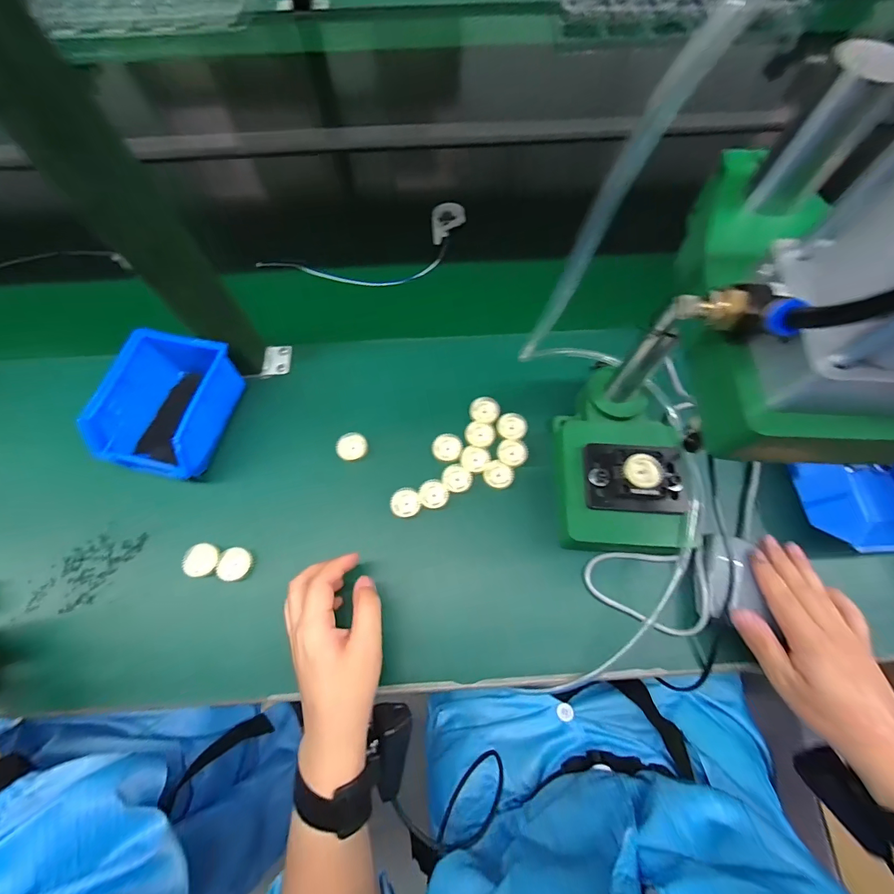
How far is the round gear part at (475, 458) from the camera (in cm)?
44.5
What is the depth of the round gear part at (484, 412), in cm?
46.6
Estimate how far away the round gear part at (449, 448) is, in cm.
44.7
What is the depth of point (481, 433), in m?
0.45
